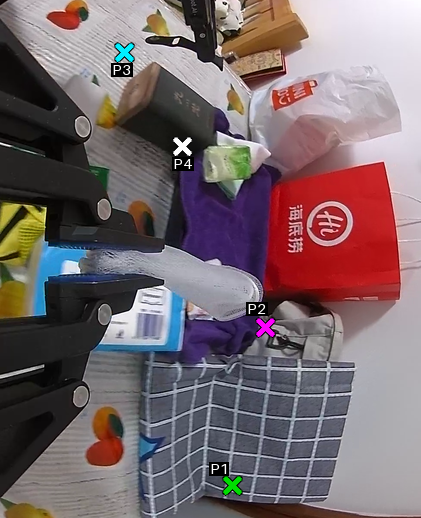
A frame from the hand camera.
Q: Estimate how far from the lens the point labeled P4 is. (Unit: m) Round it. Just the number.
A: 0.33
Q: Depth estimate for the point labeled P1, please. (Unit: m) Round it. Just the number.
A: 0.31
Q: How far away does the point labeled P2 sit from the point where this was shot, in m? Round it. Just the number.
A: 0.44
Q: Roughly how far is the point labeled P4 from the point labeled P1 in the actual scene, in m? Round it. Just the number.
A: 0.52
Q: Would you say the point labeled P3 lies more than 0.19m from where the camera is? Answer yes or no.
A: yes
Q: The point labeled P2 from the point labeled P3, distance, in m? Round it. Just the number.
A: 0.50
